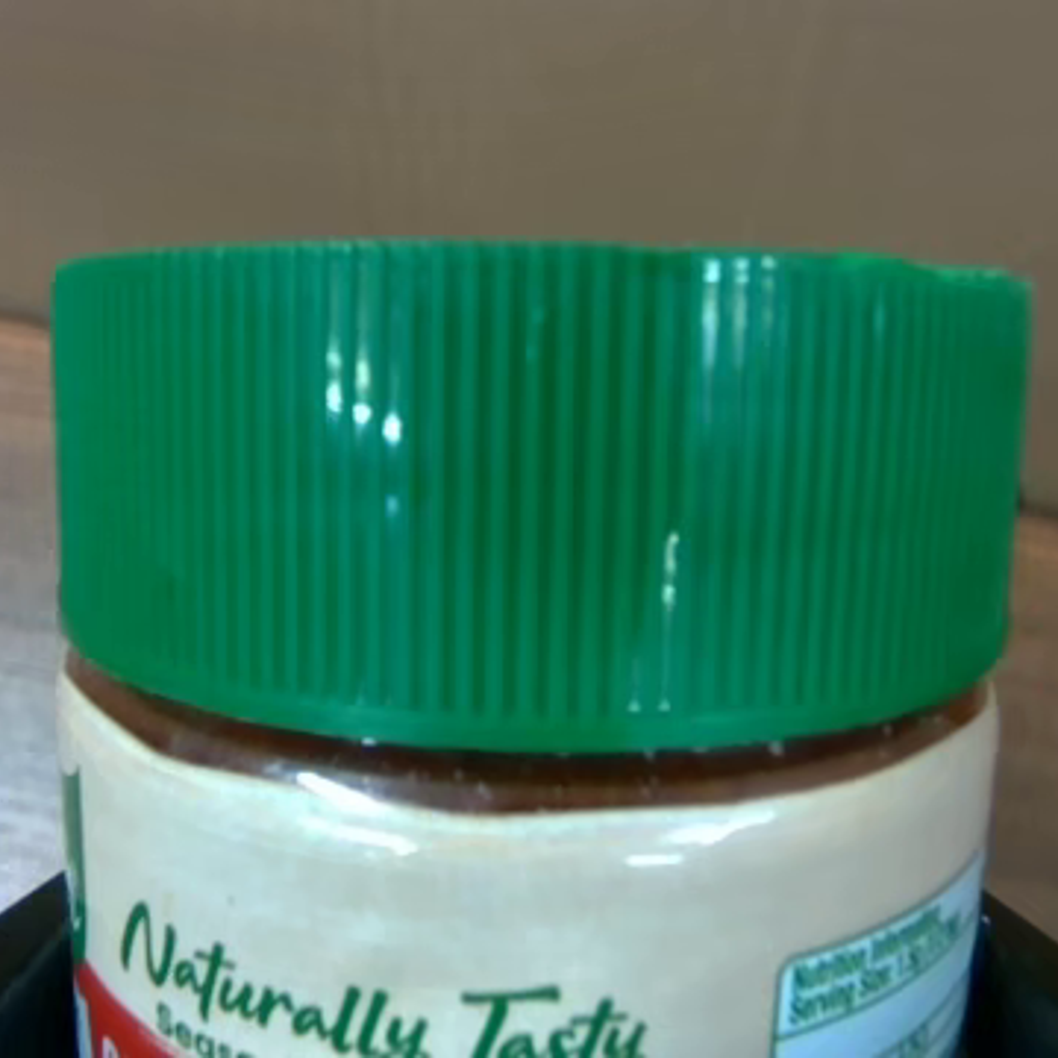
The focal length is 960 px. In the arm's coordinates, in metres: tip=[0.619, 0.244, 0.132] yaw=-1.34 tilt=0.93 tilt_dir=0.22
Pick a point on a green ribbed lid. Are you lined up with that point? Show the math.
Green ribbed lid: at (515, 498)
Going straight down, the gripper lands at: (515, 875)
Offset right in the image ≈ -0.001 m
Offset up in the image ≈ 0.012 m
Image right, in the arm's axes = (cos(yaw), sin(yaw)) = (cos(-1.34), sin(-1.34)) = (0.229, -0.973)
Image up, in the arm's axes = (-sin(yaw), cos(yaw)) = (0.973, 0.229)
Move = offset right · image right + offset up · image up = -0.001 · (0.229, -0.973) + 0.012 · (0.973, 0.229) = (0.011, 0.004) m
Target = tip + move = (0.619, 0.244) + (0.011, 0.004) = (0.630, 0.248) m
Length of the move = √(0.011² + 0.004²) = 0.012 m
Lined up (within 0.02 m)? 0.012 < 0.02, so yes
